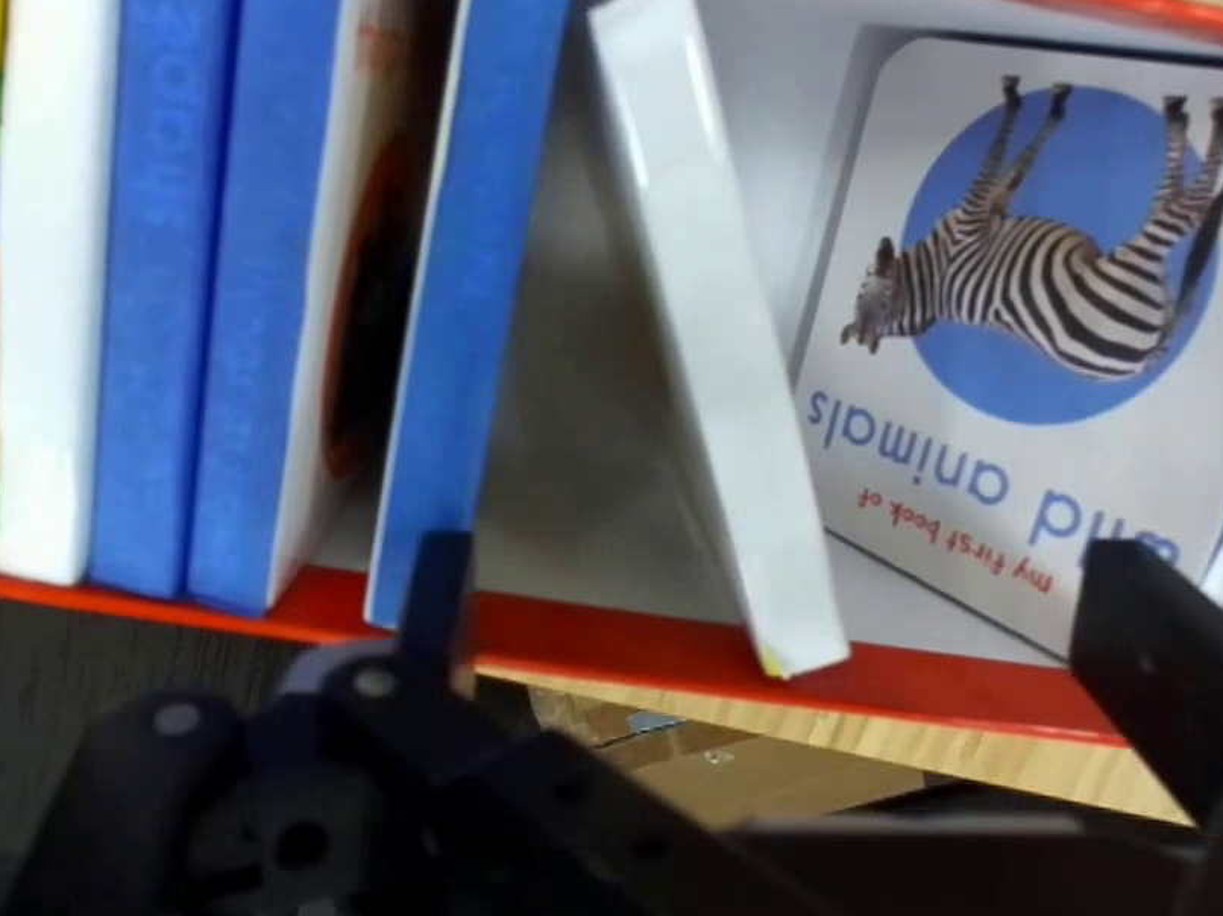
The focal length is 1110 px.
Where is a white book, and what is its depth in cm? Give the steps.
Pixel: (729, 341)
Endpoints: (664, 344), (773, 317)
Size in the image = √((773 - 664)² + (344 - 317)²) = 112 px
Physical size ≈ 1.5 cm
Depth = focal length × physical size / size in the image = 1110 × 1.5 / 112 = 14.9 cm
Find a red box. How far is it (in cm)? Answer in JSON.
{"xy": [941, 681], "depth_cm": 18.0}
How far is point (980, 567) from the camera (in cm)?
20.5
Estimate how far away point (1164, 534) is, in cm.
18.0
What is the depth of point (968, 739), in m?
0.281
